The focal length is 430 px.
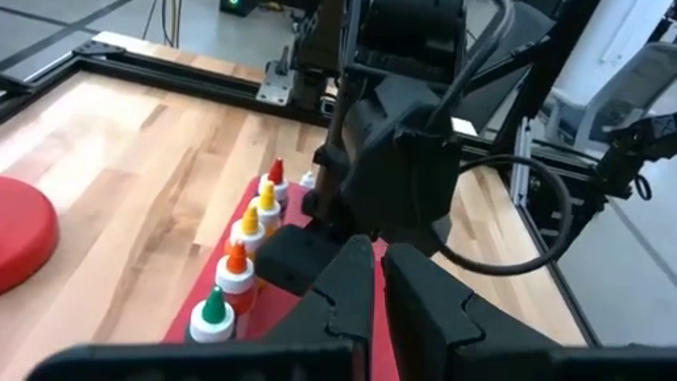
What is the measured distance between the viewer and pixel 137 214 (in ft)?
1.520

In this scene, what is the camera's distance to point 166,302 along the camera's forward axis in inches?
15.24

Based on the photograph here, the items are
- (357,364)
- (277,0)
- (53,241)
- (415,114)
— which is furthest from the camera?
(277,0)

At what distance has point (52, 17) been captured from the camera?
284.1 cm

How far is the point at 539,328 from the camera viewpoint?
1.570 feet

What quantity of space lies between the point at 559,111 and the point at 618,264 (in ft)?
3.005

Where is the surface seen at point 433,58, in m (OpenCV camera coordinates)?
(0.062, -0.085, 0.272)

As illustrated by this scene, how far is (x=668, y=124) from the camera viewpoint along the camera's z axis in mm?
729

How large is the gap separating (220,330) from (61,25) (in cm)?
328.5

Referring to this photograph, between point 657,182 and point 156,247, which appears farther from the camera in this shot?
point 657,182

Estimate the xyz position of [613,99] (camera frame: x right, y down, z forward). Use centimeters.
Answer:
(160.3, -53.1, 243.3)

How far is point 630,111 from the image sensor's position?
7.997 ft

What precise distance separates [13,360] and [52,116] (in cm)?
35.6

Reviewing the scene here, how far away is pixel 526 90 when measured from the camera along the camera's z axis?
69.3cm

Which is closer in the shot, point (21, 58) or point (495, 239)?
point (495, 239)

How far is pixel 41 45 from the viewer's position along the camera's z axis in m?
2.518

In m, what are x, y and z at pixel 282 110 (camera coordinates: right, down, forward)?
(-0.094, -0.135, 0.717)

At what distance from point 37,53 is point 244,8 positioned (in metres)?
1.765

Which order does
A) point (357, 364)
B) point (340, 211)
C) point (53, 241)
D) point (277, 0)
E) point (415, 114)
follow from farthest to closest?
point (277, 0) > point (53, 241) > point (340, 211) > point (415, 114) > point (357, 364)

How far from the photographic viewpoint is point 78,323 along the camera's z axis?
35.0cm

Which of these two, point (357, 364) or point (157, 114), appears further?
point (157, 114)

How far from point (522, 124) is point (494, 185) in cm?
11.5

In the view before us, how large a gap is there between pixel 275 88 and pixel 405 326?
2.323 ft
